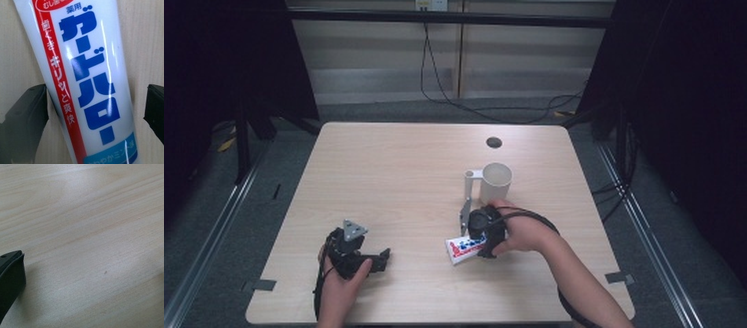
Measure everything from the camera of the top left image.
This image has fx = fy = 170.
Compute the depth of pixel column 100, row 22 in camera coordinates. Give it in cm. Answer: 8.6cm.
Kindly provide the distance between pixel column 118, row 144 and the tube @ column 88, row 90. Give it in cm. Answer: 3.3cm.
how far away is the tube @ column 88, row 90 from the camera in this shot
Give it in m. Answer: 0.085m.
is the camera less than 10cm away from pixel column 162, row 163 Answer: No.
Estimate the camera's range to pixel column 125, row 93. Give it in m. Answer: 0.080m.
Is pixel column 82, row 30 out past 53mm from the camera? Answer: Yes.
